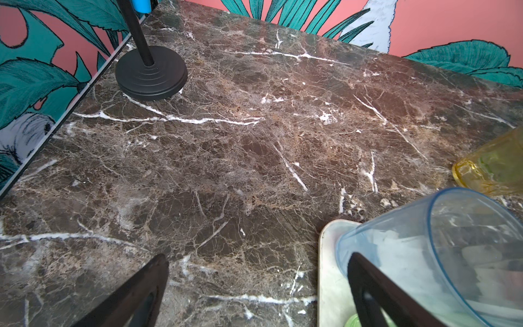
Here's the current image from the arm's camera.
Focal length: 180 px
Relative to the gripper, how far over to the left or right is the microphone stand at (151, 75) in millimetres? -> I'd say 169 millimeters to the left.
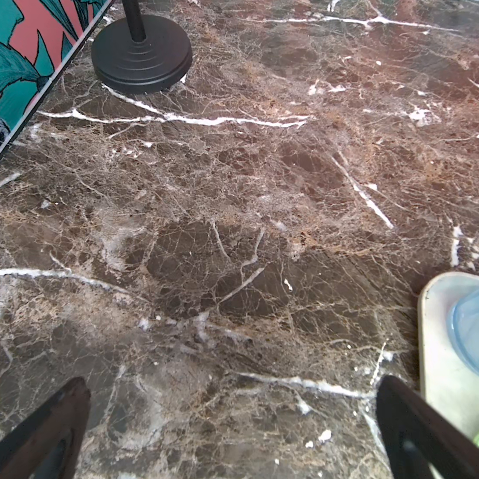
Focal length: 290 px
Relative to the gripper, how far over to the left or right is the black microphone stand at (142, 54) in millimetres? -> I'd say 92 millimeters to the left.
